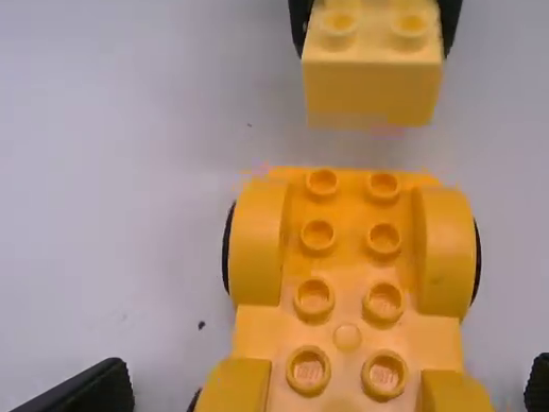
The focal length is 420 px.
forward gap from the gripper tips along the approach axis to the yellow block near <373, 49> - 3.6 cm
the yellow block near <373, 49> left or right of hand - right
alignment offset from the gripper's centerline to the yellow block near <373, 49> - right 1.0 cm and up 6.8 cm
